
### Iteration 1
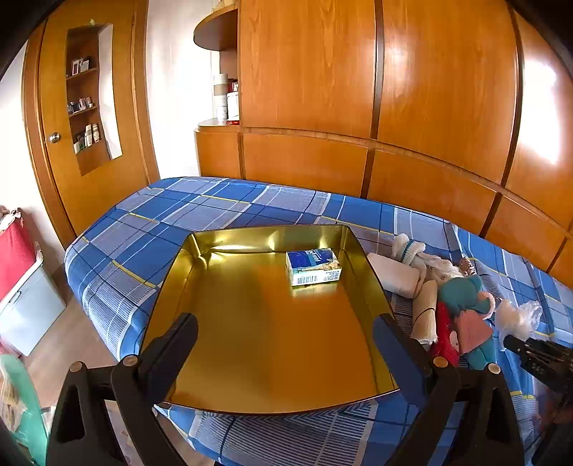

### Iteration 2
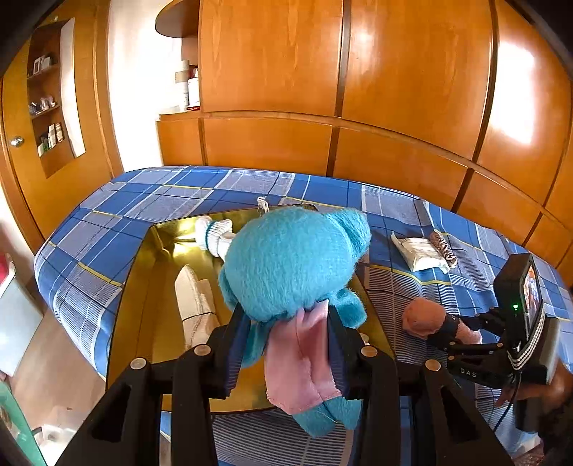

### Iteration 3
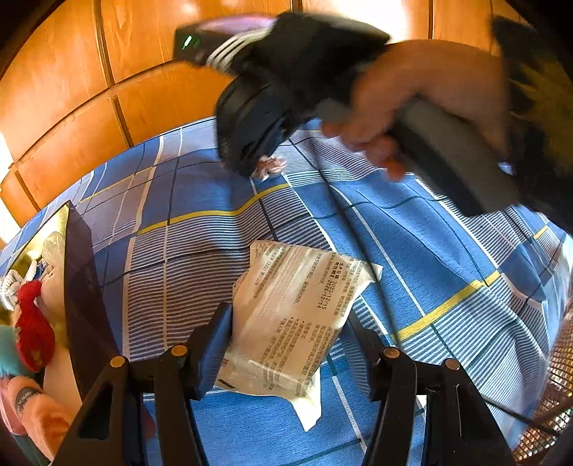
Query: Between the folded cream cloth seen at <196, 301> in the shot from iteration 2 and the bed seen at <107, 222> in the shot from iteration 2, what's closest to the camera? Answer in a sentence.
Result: Between the folded cream cloth seen at <196, 301> in the shot from iteration 2 and the bed seen at <107, 222> in the shot from iteration 2, the one that comes first in depth is the folded cream cloth.
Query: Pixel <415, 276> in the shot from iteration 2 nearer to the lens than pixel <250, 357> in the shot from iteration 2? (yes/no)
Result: No
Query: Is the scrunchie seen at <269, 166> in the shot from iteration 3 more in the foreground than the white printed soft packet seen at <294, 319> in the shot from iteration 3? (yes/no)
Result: No
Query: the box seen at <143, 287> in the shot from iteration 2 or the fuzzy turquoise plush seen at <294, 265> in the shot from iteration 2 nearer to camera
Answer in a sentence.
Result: Out of the box seen at <143, 287> in the shot from iteration 2 and the fuzzy turquoise plush seen at <294, 265> in the shot from iteration 2, closest to the camera is the fuzzy turquoise plush.
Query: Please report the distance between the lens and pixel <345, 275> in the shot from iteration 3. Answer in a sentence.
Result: Relative to the camera, pixel <345, 275> in the shot from iteration 3 sits at a depth of 11.1 centimeters.
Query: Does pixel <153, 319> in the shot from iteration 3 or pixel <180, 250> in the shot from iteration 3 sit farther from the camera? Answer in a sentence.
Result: Of pixel <153, 319> in the shot from iteration 3 and pixel <180, 250> in the shot from iteration 3, the more remote from the camera is pixel <180, 250> in the shot from iteration 3.
